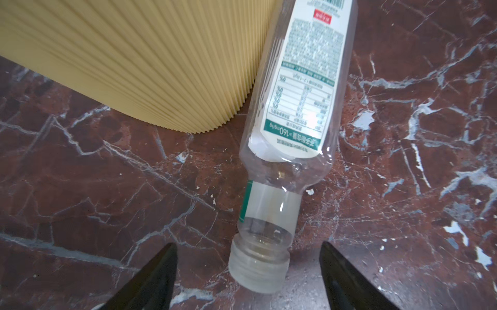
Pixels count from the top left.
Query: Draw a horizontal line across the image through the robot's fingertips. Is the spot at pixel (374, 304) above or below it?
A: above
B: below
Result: B
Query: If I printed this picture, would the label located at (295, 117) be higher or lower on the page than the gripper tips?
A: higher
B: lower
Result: A
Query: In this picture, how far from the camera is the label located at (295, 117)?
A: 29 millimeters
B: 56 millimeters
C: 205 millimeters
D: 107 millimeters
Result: D
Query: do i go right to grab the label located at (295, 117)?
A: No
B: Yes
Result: B
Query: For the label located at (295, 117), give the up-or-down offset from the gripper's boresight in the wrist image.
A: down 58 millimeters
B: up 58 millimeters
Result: B
